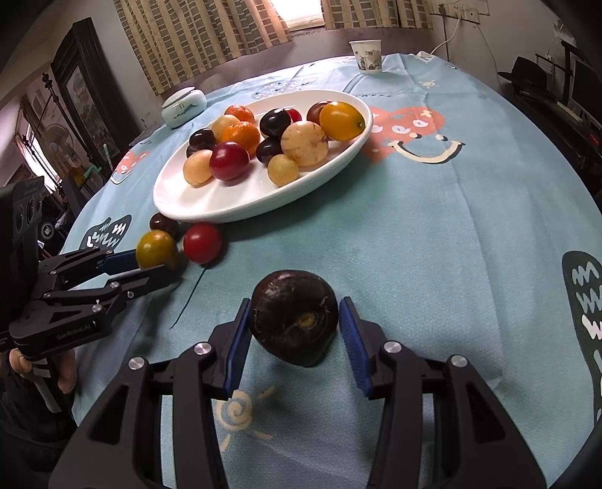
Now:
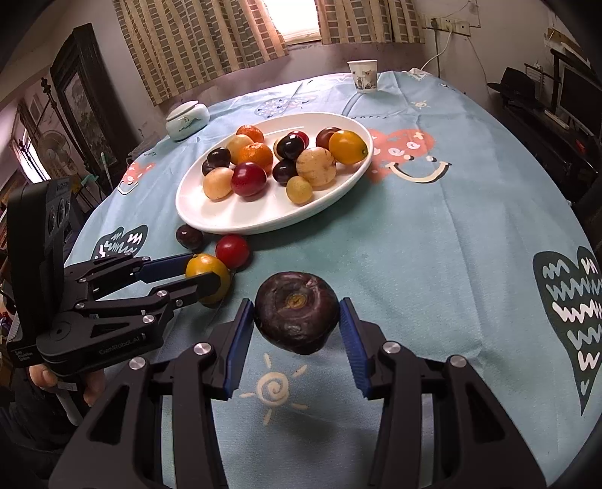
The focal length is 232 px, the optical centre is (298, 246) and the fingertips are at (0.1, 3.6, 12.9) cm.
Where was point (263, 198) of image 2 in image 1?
[245, 181]
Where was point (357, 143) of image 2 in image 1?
[351, 115]
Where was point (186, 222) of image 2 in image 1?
[160, 210]
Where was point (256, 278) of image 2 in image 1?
[227, 274]
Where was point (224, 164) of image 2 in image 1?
[206, 147]
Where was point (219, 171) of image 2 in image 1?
[199, 154]
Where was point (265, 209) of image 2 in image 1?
[245, 193]
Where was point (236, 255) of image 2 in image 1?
[205, 247]
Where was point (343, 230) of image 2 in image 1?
[332, 217]
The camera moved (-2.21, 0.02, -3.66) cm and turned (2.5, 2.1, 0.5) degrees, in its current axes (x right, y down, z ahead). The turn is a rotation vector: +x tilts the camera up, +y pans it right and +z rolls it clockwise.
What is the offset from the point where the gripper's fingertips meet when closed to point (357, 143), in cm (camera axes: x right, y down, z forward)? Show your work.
Match in image 1: (351, 115)
Lens distortion: significant, but it mostly cancels in the depth
Corrected for the turn = (351, 115) rotated by (-2.5, -2.1, -0.5) degrees = (340, 129)
Parallax in x = 340 - 357 = -17 px
Pixels from centre = 340 - 298 = 42 px
Depth = (focal length * move right - pixels from centre * move ahead) / parallax = (232 * (-2.21) - 42 * (-3.66)) / (-17) = (-512.72 - (-153.72)) / (-17) = -359 / (-17) = 21.1 cm
Right of the camera: about 5.9 cm
Down from the camera: about -10.3 cm
From the fingertips = (right, down, depth) - fingertips = (5.9, -10.3, 21.1) - (0.1, 3.6, 12.9) = (5.8, -13.9, 8.2) cm
Between the fingers? no
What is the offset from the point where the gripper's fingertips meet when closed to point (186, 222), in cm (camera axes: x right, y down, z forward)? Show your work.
Match in image 1: (160, 210)
Lens distortion: too large to triangulate
Estimated depth: about 22.1 cm
Right of the camera: about -11.6 cm
Down from the camera: about -2.5 cm
From the fingertips = (right, down, depth) - fingertips = (-11.6, -2.5, 22.1) - (0.1, 3.6, 12.9) = (-11.7, -6.1, 9.2) cm
Between the fingers? no
